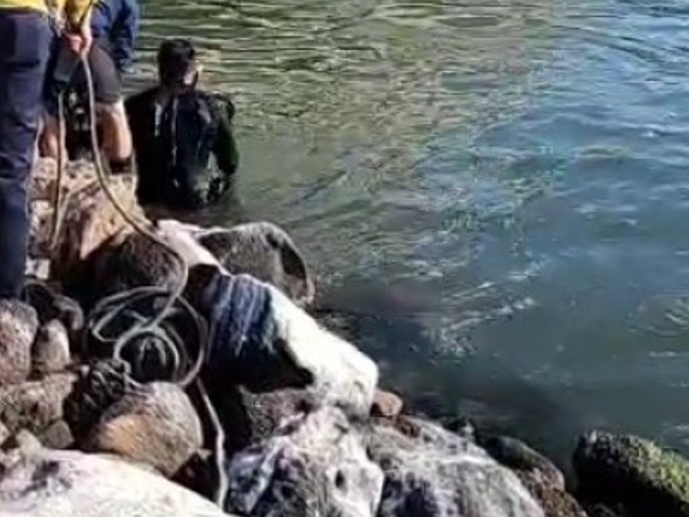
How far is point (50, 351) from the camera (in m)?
5.211
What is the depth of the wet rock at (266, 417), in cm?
524.6
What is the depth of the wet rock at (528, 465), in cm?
539.5
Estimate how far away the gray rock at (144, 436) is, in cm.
487.1
